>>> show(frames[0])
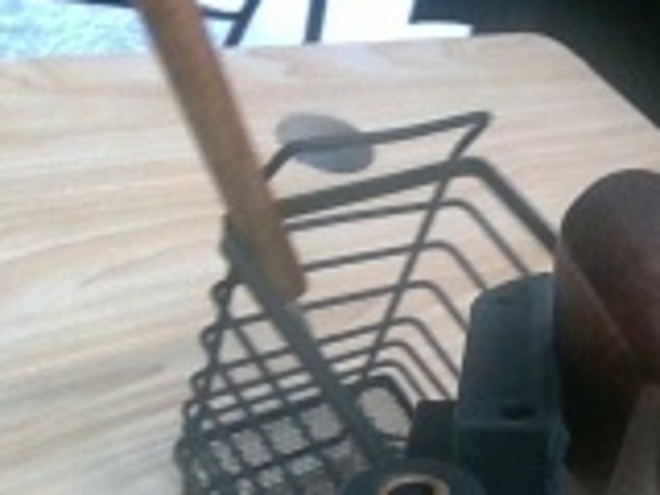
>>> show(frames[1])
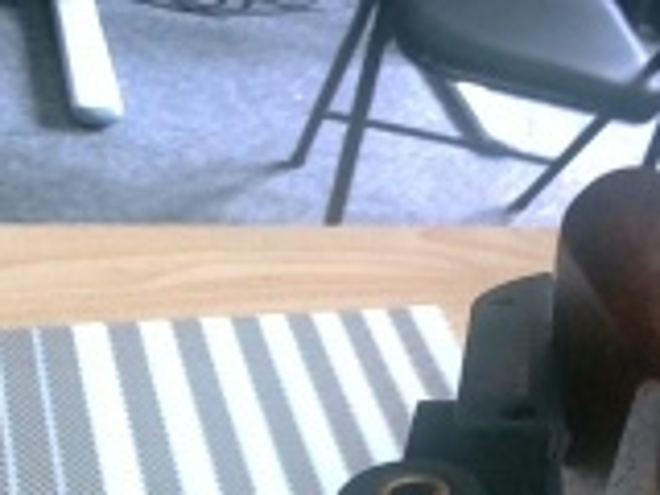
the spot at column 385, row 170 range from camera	1621 millimetres
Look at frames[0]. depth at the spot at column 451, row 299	406 millimetres
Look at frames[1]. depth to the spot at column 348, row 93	1800 millimetres
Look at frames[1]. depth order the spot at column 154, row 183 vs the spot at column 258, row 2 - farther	the spot at column 258, row 2
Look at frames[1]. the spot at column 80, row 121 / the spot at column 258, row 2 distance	637 millimetres
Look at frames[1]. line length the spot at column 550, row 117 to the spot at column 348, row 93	463 millimetres
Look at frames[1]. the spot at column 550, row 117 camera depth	1944 millimetres
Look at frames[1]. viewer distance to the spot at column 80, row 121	1535 millimetres
